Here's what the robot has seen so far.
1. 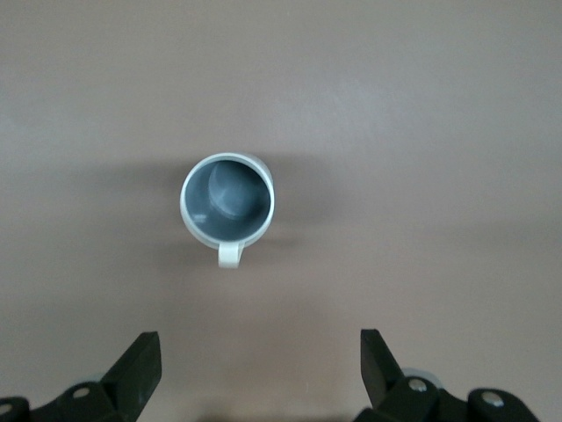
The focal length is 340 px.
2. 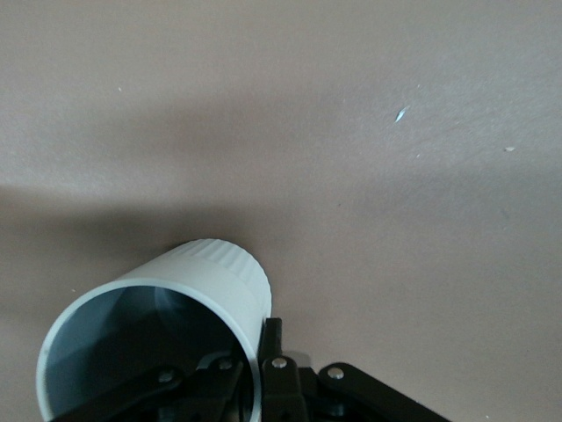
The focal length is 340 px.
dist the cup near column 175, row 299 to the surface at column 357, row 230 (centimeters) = 11.8
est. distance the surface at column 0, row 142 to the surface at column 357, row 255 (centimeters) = 23.0
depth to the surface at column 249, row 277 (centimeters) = 17.5
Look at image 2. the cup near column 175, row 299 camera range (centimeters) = 20.5
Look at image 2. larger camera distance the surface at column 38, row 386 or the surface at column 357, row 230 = surface at column 357, row 230
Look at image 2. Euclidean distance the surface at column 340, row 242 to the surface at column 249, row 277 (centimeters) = 6.3
